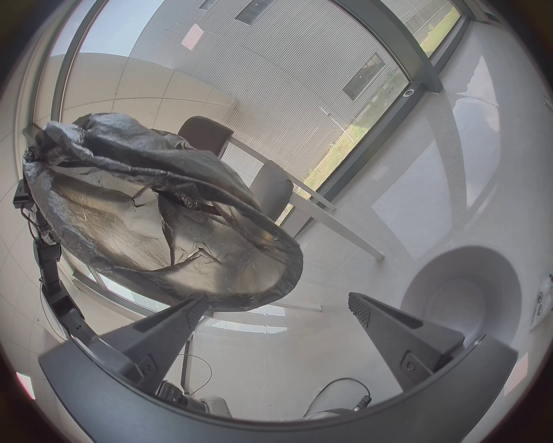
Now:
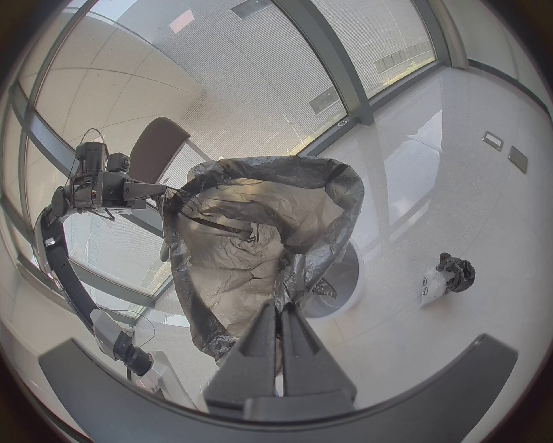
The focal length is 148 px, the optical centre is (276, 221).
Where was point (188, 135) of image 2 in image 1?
[230, 131]
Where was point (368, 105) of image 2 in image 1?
[431, 66]
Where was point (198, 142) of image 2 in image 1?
[243, 140]
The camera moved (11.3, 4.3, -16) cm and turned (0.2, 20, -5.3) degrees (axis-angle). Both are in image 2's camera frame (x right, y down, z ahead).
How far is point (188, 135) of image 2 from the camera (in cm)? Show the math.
Same point in image 1: (230, 131)
Lens distortion: too large to triangulate
Depth: about 57.1 cm
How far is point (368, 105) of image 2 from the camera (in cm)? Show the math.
Same point in image 1: (431, 66)
Lens distortion: too large to triangulate
Depth: about 64.7 cm
